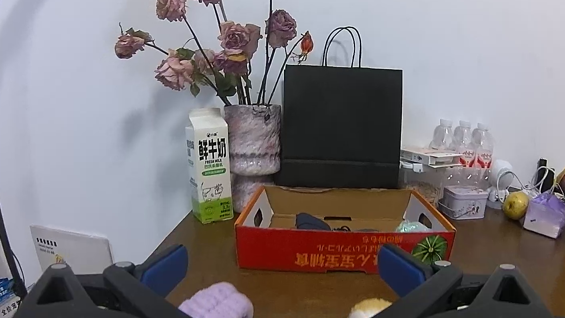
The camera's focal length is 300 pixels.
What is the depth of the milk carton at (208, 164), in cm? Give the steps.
Actual size ≈ 23.5 cm
Edge pixels: (205, 108), (213, 221)
Size in the image = √((213 − 205)² + (221 − 108)²) = 113 px
Depth = focal length × actual size / size in the image = 300 × 23.5 / 113 = 62.4 cm
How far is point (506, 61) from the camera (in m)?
0.640
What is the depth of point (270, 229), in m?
0.406
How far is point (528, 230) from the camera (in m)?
0.501
